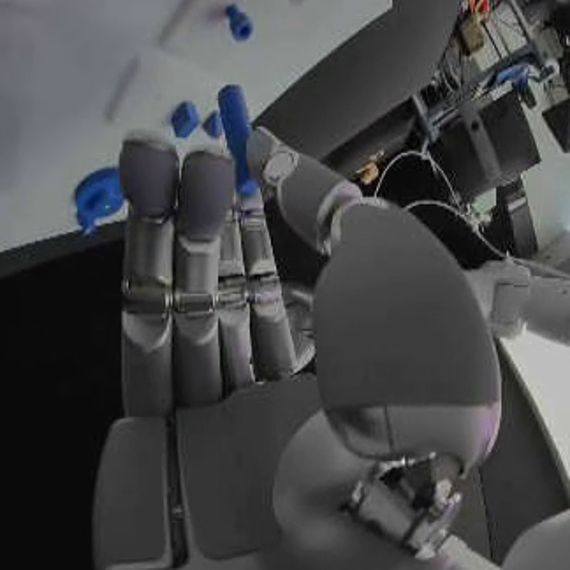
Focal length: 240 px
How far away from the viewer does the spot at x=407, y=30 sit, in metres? Maybe 0.203 m.
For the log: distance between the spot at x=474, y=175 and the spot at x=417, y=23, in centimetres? Approximately 98.5 cm.
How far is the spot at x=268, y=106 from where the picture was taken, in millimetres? It's about 248 mm away.
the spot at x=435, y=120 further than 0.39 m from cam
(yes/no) yes
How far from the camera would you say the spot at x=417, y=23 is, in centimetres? Roughly 19.3 cm.
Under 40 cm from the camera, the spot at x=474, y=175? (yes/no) no
